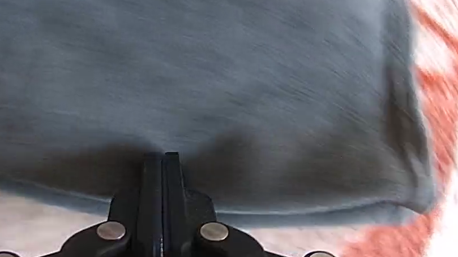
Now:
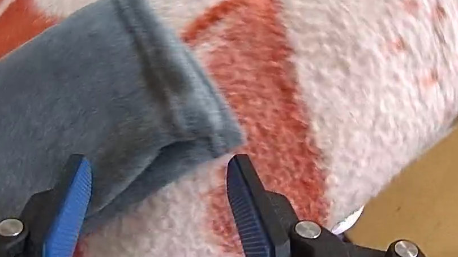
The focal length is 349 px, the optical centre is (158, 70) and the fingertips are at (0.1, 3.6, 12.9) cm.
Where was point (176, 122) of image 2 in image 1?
[417, 191]
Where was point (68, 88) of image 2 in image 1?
[293, 47]
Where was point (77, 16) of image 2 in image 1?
out of view
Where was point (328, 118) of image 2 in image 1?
[443, 233]
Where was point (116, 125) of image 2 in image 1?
[341, 141]
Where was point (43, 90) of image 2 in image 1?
[260, 23]
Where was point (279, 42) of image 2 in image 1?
[450, 148]
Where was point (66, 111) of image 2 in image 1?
[277, 71]
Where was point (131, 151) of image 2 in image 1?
[350, 182]
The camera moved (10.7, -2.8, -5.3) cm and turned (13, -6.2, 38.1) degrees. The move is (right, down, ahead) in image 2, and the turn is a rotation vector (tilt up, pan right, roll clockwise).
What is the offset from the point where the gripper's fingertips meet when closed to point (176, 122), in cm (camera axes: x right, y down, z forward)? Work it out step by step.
Match in image 1: (417, 191)
Lens distortion: too large to triangulate
Estimated depth ≈ 14.0 cm
Right of the camera = (x - centre x) × depth / focal length = (176 - 158) × 14.0 / 349 = 0.7 cm
Down from the camera = (y - centre y) × depth / focal length = (122 - 70) × 14.0 / 349 = 2.1 cm
Offset = (right, down, depth) - fingertips = (0.7, 2.1, 14.0) - (0.1, 3.6, 12.9) = (0.6, -1.5, 1.1) cm
Between the fingers? maybe
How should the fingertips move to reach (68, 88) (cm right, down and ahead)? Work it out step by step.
Match in image 1: (293, 47)
Lens distortion: small
Corrected for the turn = (293, 47) rotated by (-13, 6.2, -38.1) degrees = (314, 28)
Disparity in x = 314 - 68 = 246 px
Pixels from centre = 314 - 158 = 156 px
Depth = (focal length × move right - pixels from centre × move ahead) / disparity = (349 × 10.7 - 156 × (-5.3)) / 246 = (3734.3 - (-826.8)) / 246 = 4561.1 / 246 = 18.5 cm
Right of the camera = (x - centre x) × depth / focal length = (68 - 158) × 18.5 / 349 = -4.8 cm
Down from the camera = (y - centre y) × depth / focal length = (88 - 70) × 18.5 / 349 = 1.0 cm
Offset = (right, down, depth) - fingertips = (-4.8, 1.0, 18.5) - (0.1, 3.6, 12.9) = (-4.9, -2.6, 5.6) cm
Between the fingers? no
